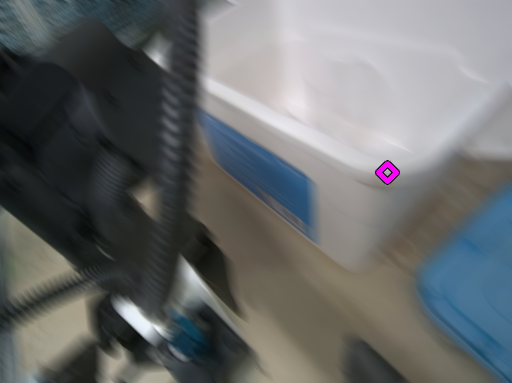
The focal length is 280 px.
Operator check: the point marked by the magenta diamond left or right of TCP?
Going by the photo, right.

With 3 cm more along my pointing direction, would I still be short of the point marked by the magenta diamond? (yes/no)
Yes

